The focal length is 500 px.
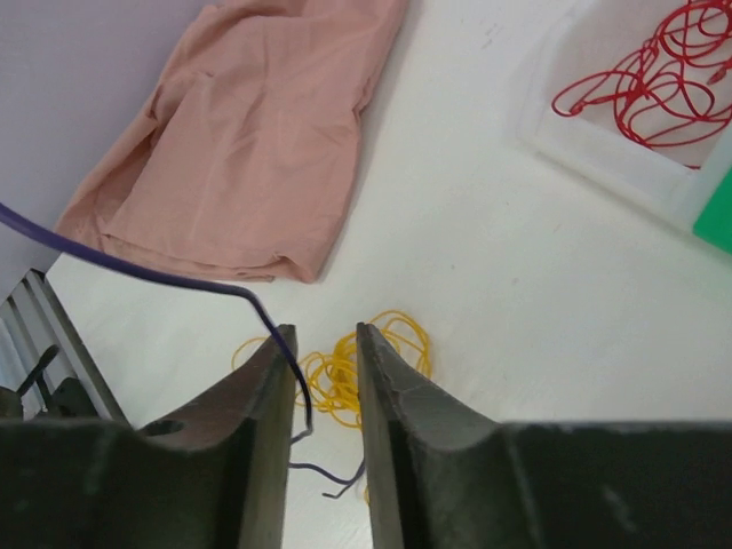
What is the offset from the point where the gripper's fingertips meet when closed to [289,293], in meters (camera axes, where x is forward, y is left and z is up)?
(0.252, 0.050, 0.002)

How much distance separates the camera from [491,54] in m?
0.410

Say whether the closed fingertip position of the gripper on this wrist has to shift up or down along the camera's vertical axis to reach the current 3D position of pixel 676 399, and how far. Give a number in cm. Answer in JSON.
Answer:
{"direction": "down", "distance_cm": 4.7}

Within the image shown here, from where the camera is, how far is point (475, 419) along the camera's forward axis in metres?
0.081

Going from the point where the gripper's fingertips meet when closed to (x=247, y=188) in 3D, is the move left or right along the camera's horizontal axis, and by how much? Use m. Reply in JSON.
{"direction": "left", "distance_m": 0.101}

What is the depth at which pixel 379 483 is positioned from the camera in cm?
9.1

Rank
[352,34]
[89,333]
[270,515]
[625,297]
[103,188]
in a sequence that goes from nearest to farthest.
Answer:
[270,515] → [625,297] → [352,34] → [89,333] → [103,188]

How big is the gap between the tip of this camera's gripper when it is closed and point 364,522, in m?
0.205

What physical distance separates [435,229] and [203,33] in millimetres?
390

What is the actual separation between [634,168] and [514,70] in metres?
0.154

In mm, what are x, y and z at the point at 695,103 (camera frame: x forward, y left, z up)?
(314, -200, 104)

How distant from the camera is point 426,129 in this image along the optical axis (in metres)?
0.408

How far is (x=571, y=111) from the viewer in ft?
1.039

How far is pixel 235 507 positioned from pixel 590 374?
0.877 ft

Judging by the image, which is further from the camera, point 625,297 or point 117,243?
point 117,243

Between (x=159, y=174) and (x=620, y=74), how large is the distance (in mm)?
435

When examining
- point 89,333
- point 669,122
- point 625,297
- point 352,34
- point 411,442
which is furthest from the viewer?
point 89,333

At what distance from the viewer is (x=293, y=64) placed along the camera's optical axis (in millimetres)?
498

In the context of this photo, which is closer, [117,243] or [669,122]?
[669,122]

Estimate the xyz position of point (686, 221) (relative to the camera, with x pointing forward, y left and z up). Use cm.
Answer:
(26.6, -16.4, 2.7)

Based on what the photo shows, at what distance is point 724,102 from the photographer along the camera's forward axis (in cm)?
30.7

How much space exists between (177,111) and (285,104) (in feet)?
0.470

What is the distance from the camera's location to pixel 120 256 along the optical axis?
513mm

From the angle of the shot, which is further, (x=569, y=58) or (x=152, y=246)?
(x=152, y=246)

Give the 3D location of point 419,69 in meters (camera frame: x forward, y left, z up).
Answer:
(0.439, -0.046, 0.181)

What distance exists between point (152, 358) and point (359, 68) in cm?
31.8

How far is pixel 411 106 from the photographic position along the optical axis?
425mm
